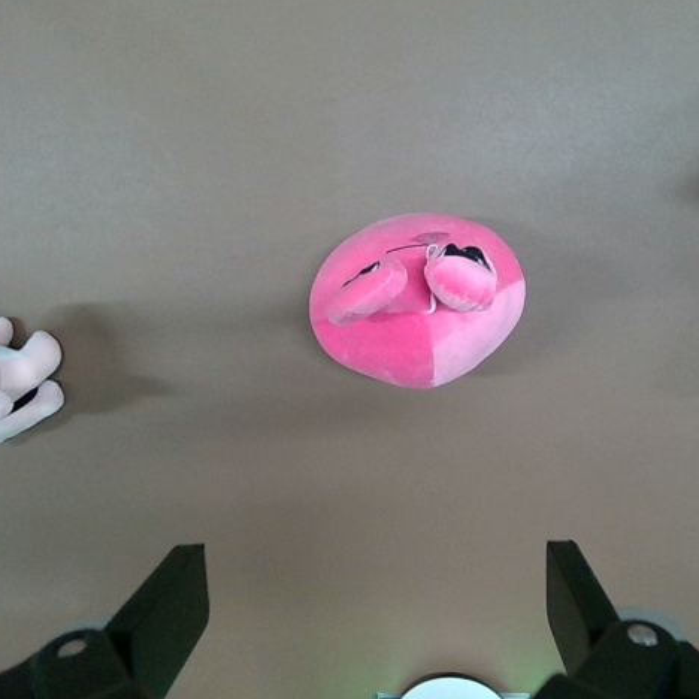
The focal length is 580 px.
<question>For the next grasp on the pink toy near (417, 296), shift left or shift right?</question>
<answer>right</answer>
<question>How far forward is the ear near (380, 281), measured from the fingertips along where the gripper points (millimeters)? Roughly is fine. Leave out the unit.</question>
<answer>227</answer>
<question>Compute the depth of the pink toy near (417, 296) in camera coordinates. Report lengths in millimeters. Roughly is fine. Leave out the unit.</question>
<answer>424</answer>
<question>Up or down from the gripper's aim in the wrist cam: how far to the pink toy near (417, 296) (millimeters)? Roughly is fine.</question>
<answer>up: 63</answer>
